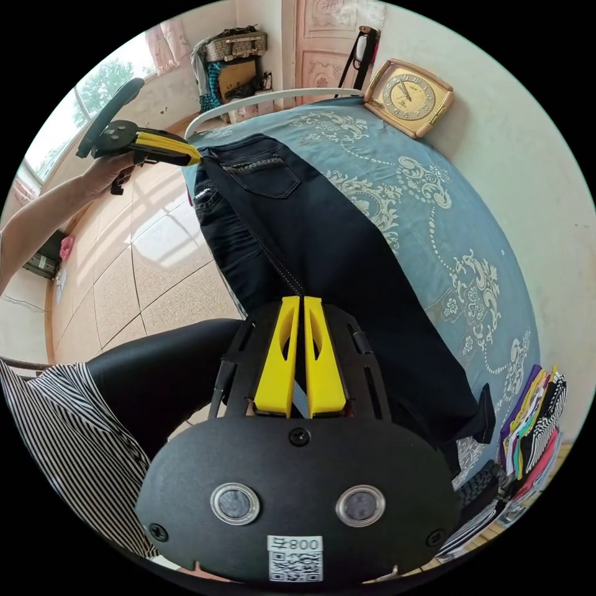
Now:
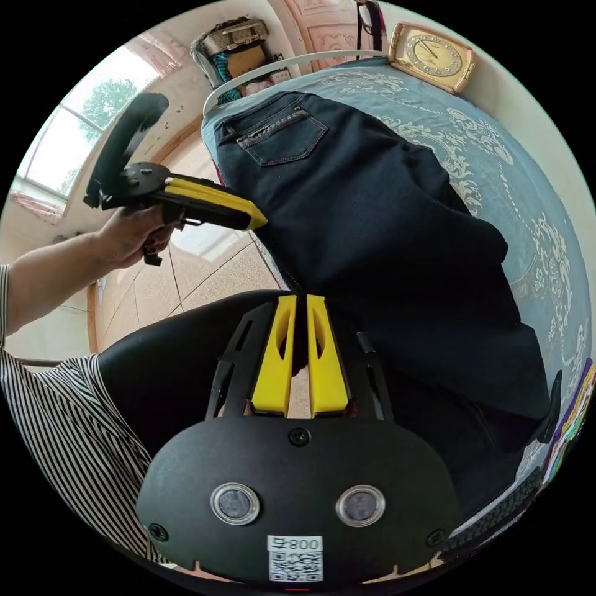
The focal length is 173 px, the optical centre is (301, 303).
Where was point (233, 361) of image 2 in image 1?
on the gripper
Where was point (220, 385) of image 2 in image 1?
on the gripper
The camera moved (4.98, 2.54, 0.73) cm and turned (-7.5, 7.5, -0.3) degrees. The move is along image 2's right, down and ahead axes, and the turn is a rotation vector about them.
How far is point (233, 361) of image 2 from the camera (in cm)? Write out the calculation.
Same point in image 1: it moves with the camera, so can't triangulate
Depth by eye ~ 7.3 cm
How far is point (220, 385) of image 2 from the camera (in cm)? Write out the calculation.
Same point in image 1: it moves with the camera, so can't triangulate
Depth by eye ~ 6.4 cm
